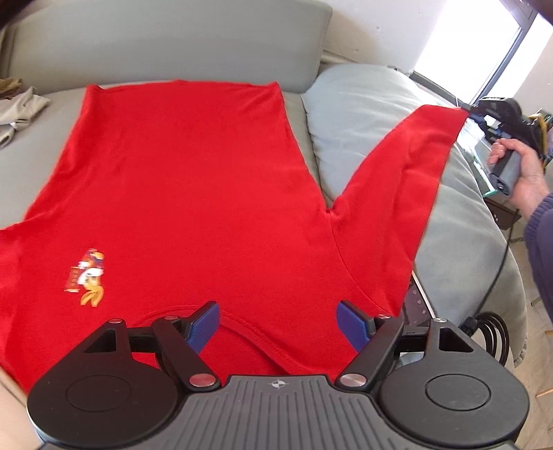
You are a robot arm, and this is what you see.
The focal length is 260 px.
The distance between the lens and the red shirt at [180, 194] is 26.5 cm.
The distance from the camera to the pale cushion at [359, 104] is 40.8 cm.
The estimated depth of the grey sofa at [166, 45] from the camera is 38.4 cm.
